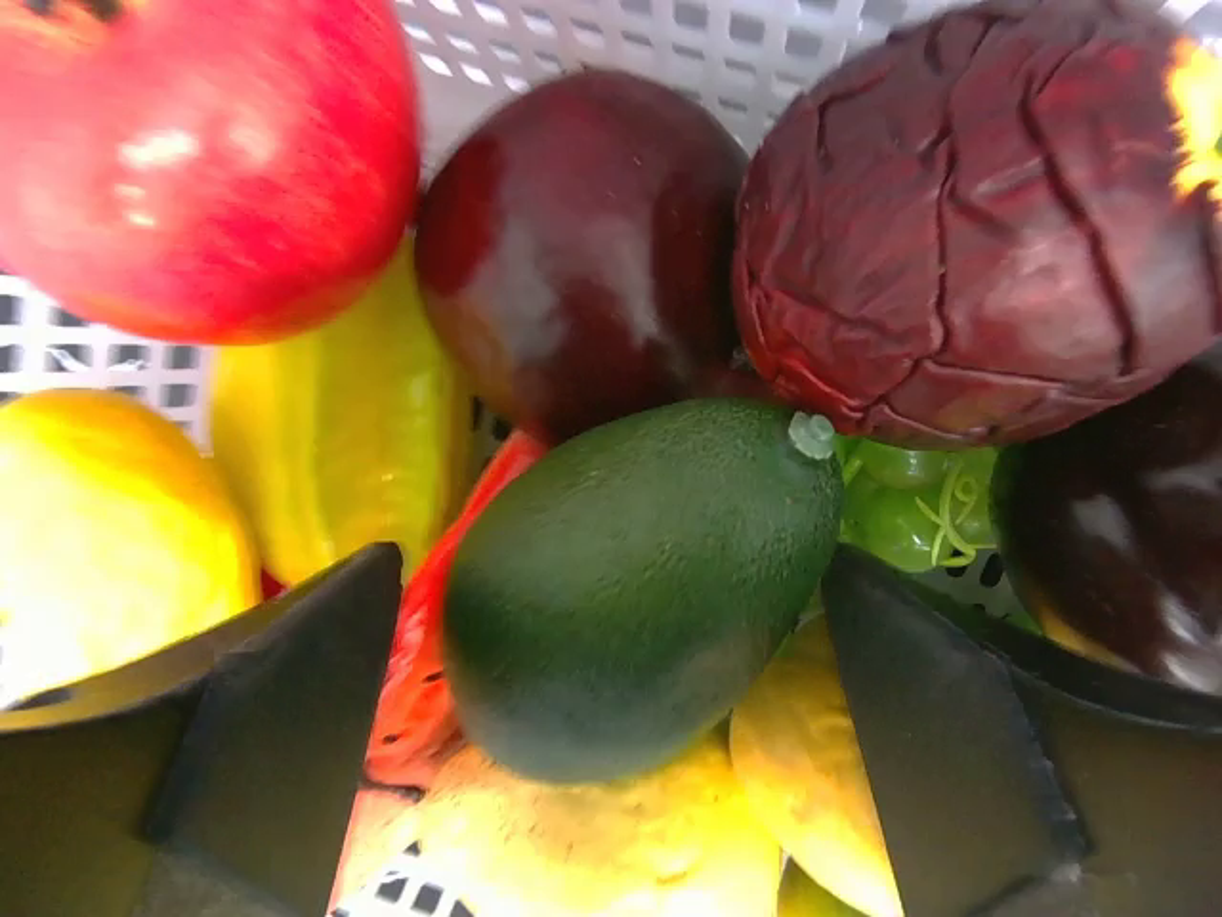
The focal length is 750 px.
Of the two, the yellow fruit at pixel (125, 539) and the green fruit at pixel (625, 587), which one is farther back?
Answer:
yellow fruit
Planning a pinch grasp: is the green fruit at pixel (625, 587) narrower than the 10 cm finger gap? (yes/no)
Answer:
yes
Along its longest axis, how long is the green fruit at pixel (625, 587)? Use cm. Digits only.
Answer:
7.5
